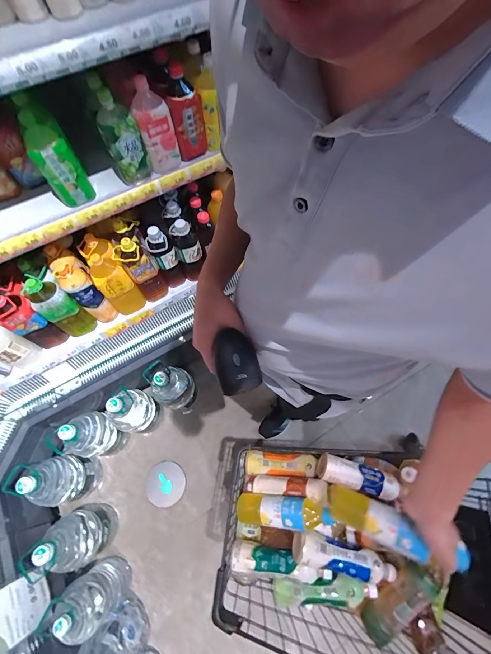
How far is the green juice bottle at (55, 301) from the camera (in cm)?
102.6
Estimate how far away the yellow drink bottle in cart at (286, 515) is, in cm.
64.9
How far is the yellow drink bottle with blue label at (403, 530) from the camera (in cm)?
53.9
